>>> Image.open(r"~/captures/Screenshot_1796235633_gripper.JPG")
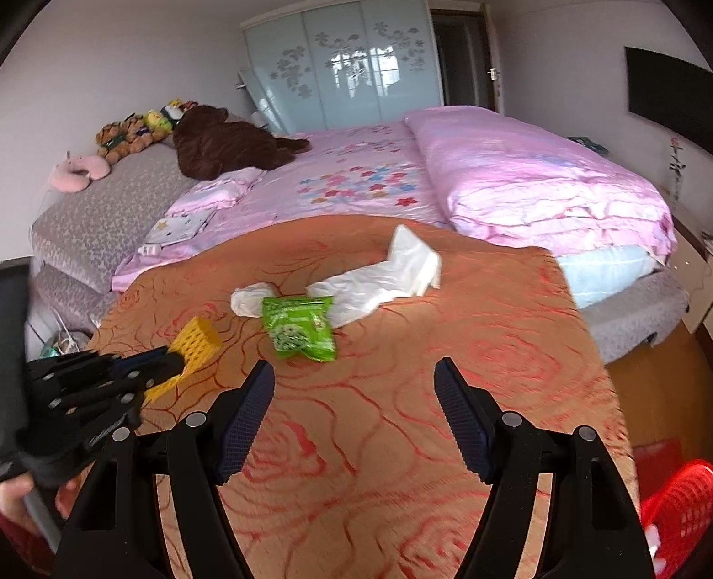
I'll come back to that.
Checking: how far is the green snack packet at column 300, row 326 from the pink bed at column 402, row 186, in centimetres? 71.5
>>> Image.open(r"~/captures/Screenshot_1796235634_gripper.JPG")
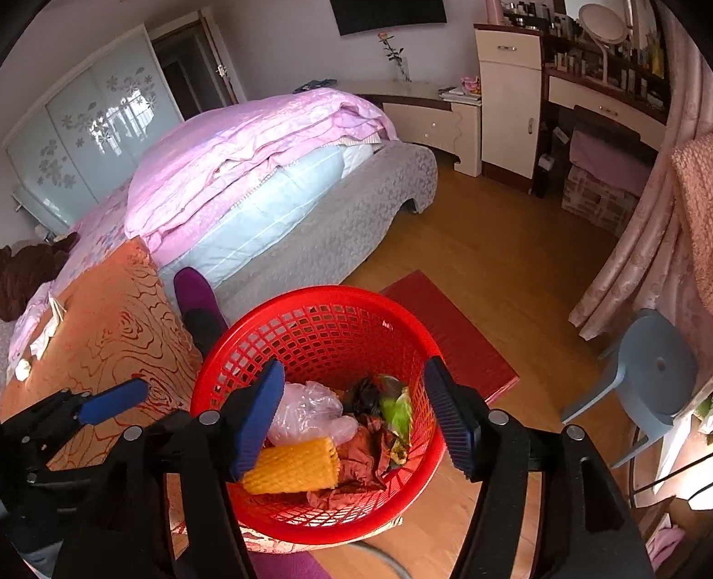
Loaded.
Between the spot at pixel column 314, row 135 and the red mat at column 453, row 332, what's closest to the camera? red mat at column 453, row 332
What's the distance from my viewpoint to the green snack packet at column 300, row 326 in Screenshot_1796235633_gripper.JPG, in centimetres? 21.4
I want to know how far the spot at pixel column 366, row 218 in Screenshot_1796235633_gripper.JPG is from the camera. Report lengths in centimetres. 41.3
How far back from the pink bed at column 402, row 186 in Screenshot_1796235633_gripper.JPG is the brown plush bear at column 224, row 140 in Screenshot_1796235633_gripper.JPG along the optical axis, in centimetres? 36.1
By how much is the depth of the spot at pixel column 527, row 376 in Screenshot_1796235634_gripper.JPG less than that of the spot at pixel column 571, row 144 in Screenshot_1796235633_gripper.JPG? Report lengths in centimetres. 14.3
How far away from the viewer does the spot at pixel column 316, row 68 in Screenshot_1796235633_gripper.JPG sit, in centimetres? 255.9
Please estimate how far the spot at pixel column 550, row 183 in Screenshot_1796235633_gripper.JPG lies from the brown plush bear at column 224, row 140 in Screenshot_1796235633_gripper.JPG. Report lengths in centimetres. 139.9
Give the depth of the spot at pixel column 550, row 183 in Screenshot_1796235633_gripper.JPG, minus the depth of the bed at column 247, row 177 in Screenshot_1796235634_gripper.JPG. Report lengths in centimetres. -19.0
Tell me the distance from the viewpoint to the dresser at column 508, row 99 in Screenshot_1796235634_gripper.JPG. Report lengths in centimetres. 83.9
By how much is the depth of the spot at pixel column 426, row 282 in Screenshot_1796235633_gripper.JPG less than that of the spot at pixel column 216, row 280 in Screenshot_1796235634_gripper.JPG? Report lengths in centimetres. 48.3
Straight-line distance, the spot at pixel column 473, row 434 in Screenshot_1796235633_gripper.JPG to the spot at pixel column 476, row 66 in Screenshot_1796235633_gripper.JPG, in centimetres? 408.9
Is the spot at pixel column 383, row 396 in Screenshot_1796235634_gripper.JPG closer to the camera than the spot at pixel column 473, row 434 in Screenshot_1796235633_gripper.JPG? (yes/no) No.
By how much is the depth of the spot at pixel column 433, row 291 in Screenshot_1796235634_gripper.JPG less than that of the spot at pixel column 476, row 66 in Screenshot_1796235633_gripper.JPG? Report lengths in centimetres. 207.5
